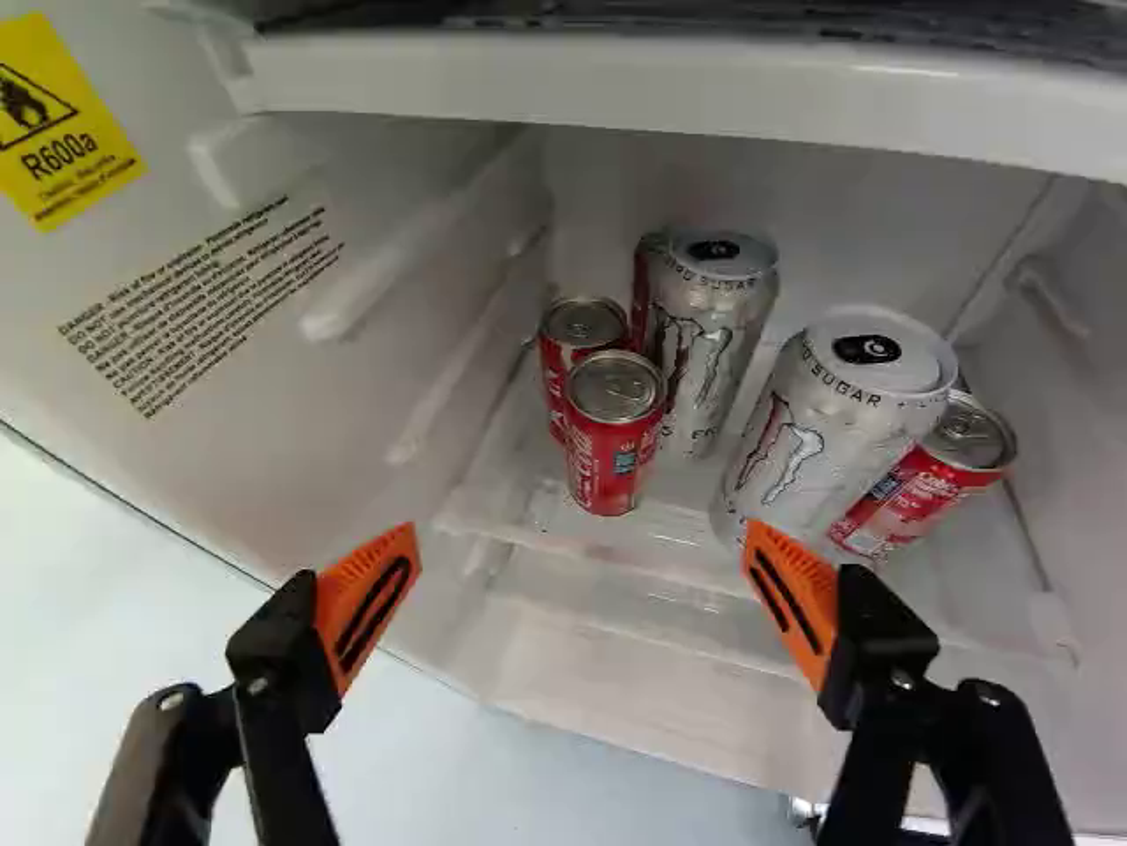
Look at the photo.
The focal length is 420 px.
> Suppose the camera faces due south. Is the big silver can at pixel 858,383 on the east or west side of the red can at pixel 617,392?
West
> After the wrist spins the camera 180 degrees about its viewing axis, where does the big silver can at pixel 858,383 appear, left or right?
Left
